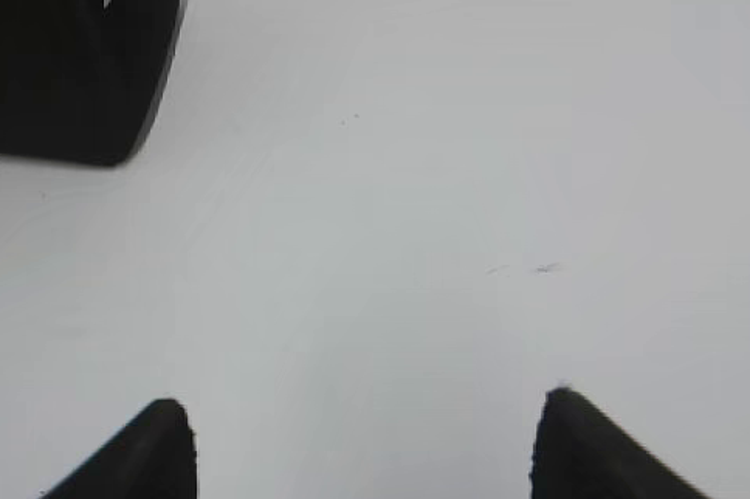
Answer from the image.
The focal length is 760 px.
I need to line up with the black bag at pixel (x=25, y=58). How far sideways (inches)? left 6.4
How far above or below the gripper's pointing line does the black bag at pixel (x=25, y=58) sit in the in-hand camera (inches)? up 1.0
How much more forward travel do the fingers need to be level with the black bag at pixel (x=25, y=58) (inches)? 11.7
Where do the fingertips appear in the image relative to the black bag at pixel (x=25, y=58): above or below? below
